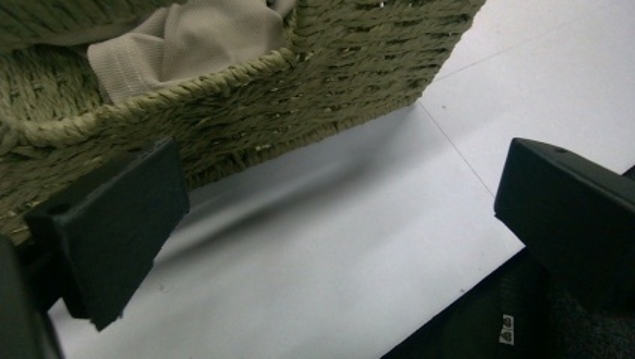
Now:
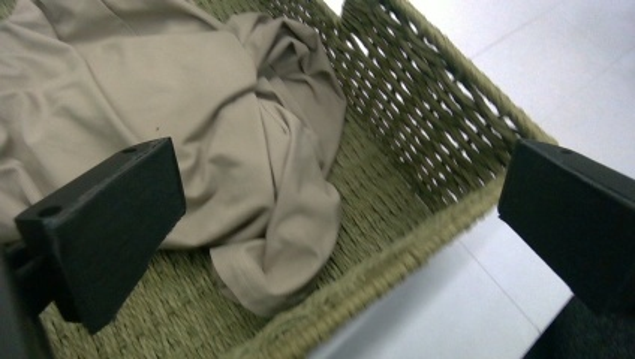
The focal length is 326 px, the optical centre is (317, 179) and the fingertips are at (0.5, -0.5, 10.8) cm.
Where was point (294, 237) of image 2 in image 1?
[203, 32]
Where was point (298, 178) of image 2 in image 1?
out of view
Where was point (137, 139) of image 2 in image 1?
out of view
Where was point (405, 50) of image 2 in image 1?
out of view
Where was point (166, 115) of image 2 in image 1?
out of view
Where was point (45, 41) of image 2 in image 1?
out of view
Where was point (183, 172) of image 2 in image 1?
out of view
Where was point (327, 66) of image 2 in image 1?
out of view
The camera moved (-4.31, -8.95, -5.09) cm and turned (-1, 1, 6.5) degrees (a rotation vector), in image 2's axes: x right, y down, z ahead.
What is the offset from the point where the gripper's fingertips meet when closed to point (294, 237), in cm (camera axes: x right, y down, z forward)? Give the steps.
Same point in image 1: (203, 32)
Lens distortion: small
Corrected for the turn = (203, 32) rotated by (1, -1, -6.5) degrees = (179, 39)
Disparity in y = 39 - 237 = -198 px
Pixels from centre = 39 - 179 = -140 px
Depth = (focal length · move down - pixels from centre · move ahead) / disparity = (326 · (-8.95) - (-140) · (-5.09)) / (-198) = (-2917.7 - 712.6) / (-198) = -3630.3 / (-198) = 18.3 cm
Right of the camera = (x - centre x) · depth / focal length = (294 - 317) · 18.3 / 326 = -1.3 cm
Down from the camera = (y - centre y) · depth / focal length = (237 - 179) · 18.3 / 326 = 3.3 cm
Offset = (right, down, depth) - fingertips = (-1.3, 3.3, 18.3) - (0.5, -0.5, 10.8) = (-1.8, 3.8, 7.5) cm
Between the fingers? no
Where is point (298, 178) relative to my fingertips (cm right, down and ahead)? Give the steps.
Same point in image 1: out of view, so can't triangulate
Estimated depth ≈ 18.9 cm
Right of the camera = (x - centre x) · depth / focal length = (298 - 317) · 18.9 / 326 = -1.1 cm
Down from the camera = (y - centre y) · depth / focal length = (178 - 179) · 18.9 / 326 = -0.1 cm
Offset = (right, down, depth) - fingertips = (-1.1, -0.1, 18.9) - (0.5, -0.5, 10.8) = (-1.6, 0.4, 8.1) cm
Between the fingers? no
